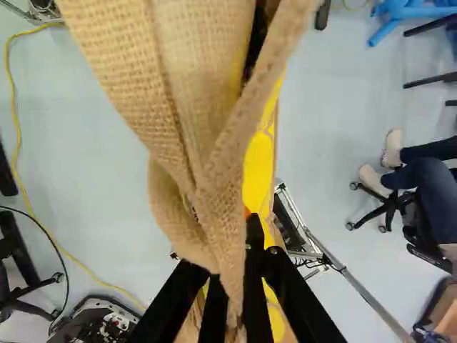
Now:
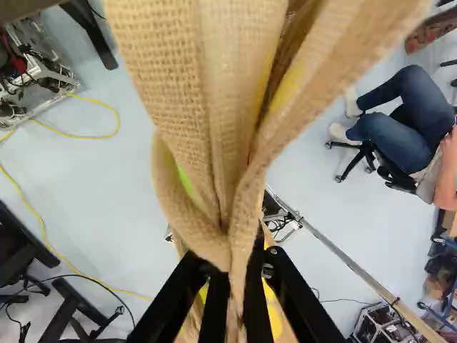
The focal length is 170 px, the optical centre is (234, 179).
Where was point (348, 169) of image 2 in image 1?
[365, 219]
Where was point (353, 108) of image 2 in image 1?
[393, 158]
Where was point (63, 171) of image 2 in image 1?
[67, 96]
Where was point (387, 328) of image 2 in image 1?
out of view
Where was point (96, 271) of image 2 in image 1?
[51, 221]
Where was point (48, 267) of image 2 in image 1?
[3, 193]
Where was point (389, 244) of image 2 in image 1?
[373, 317]
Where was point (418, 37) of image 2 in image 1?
out of view
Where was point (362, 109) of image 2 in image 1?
[402, 161]
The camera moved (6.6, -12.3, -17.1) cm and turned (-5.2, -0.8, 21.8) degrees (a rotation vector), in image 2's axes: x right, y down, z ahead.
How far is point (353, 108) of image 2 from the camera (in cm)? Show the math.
Match in image 1: (393, 158)
Lens distortion: small
Without the rotation = (393, 158) rotated by (5.2, 0.8, -21.8) degrees = (380, 81)
Shift in x = 380 - 353 = 27 px
Pixels from centre = 380 - 234 = 146 px
Depth = (focal length · move right - pixels from centre · move ahead) / shift = (170 · 6.6 - 146 · (-17.1)) / 27 = (1122 - (-2496.6)) / 27 = 3618.6 / 27 = 134.0 cm
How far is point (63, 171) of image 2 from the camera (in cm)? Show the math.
Match in image 1: (67, 96)
Lens distortion: too large to triangulate
Depth ≈ 108.3 cm
